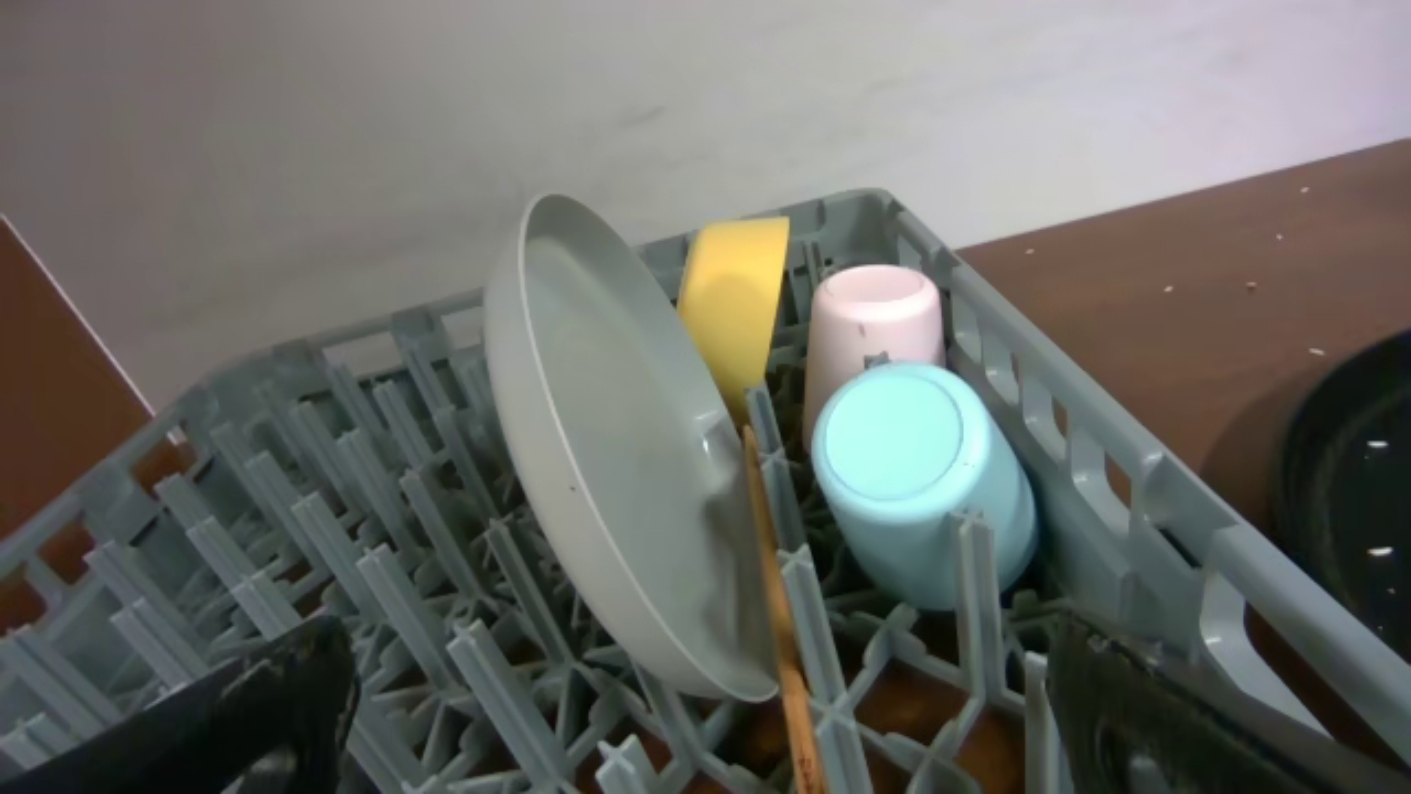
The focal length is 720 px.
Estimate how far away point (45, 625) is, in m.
0.348
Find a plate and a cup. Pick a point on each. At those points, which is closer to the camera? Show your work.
Plate: pixel (614, 417), depth ≈ 28.2 cm
Cup: pixel (913, 455), depth ≈ 22.3 cm
Depths: 22.3 < 28.2
Answer: cup
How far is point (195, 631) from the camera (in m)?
0.384
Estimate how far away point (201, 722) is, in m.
0.067
